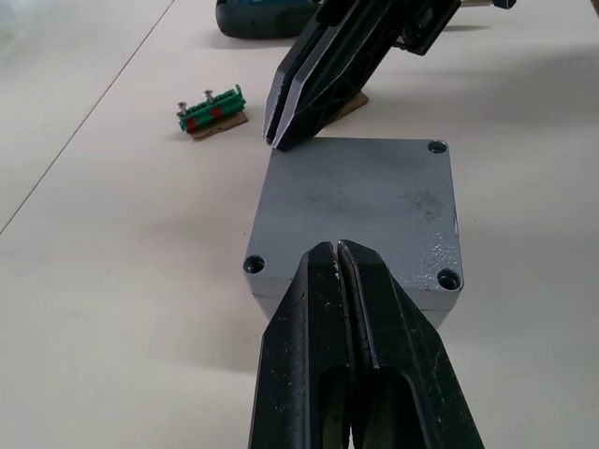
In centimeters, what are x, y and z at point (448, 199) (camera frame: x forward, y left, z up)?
(13.3, -5.4, 0.9)

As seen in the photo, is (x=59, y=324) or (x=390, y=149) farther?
(x=59, y=324)

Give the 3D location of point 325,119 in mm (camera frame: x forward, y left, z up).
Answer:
(153, -10, 44)

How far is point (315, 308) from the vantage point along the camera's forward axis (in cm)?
6.6

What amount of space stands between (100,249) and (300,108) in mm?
148

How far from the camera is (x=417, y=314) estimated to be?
68 mm

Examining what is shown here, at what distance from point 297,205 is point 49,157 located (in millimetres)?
223

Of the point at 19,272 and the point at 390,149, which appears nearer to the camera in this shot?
the point at 390,149

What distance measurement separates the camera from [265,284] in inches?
4.89

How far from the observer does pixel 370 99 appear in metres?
0.262

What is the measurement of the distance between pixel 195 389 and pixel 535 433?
139mm

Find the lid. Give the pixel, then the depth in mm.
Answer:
(360,200), 134 mm

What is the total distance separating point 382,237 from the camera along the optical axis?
126 millimetres

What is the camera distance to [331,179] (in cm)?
14.6

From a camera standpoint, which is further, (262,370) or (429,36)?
(429,36)

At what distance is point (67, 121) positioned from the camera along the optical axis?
285mm

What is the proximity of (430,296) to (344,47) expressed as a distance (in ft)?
0.312

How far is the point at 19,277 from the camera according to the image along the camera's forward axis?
0.674 feet
